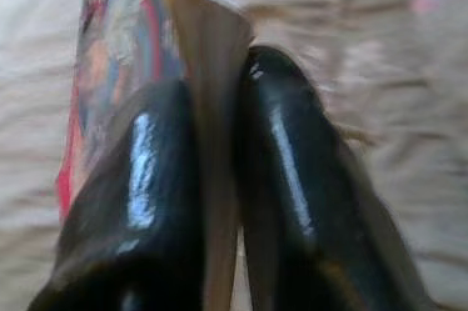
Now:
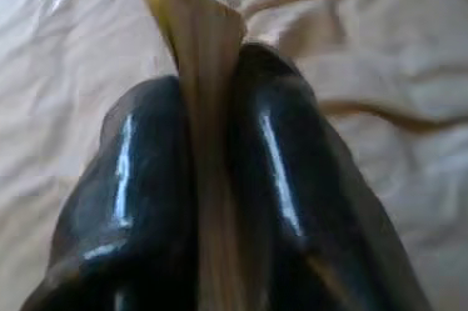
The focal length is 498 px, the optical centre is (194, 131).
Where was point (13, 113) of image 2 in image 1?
[38, 132]
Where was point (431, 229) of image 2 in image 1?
out of view
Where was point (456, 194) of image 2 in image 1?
out of view
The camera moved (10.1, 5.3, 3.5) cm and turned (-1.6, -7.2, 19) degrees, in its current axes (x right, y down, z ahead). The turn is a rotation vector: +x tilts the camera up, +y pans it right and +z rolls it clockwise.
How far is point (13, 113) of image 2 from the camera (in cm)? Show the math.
Same point in image 1: (38, 132)
Lens distortion: small
Corrected for the turn = (38, 132) rotated by (1.6, 7.2, -19) degrees = (110, 158)
Parallax in x = 110 − 13 = 97 px
Pixels from centre = 110 − 194 = -84 px
Depth = (focal length × move right − pixels from centre × move ahead) ÷ parallax = (498 × 10.1 − (-84) × 3.5) ÷ 97 = (5029.8 − (-294)) ÷ 97 = 5323.8 ÷ 97 = 54.9 cm
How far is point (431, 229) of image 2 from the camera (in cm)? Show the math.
Same point in image 1: out of view, so can't triangulate
Depth by eye ≈ 28.0 cm
